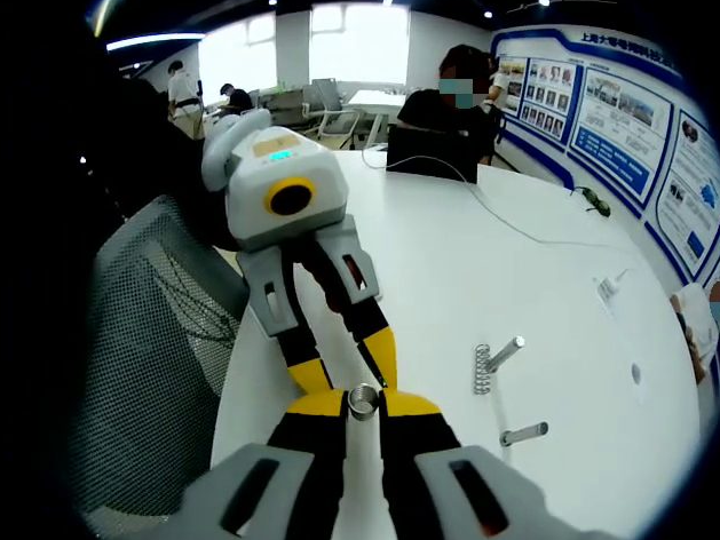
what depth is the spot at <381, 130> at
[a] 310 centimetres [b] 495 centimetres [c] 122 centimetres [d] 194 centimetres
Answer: [d] 194 centimetres
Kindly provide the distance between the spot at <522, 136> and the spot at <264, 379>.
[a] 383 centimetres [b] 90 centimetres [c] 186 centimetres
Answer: [a] 383 centimetres
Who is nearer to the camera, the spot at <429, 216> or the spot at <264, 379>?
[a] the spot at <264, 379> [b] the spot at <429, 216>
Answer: [a] the spot at <264, 379>
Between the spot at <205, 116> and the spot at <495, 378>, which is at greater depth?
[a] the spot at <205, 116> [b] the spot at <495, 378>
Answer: [a] the spot at <205, 116>
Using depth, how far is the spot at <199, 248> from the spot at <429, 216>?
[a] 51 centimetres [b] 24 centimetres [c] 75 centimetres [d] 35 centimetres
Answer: [d] 35 centimetres
